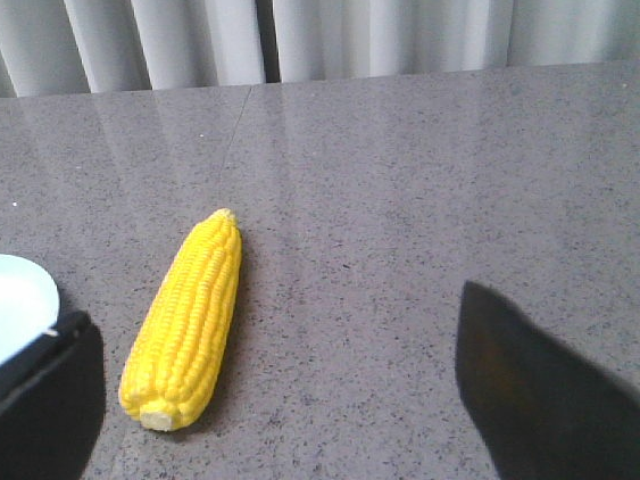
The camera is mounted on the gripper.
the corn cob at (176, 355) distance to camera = 30 centimetres
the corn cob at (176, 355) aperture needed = 5 centimetres
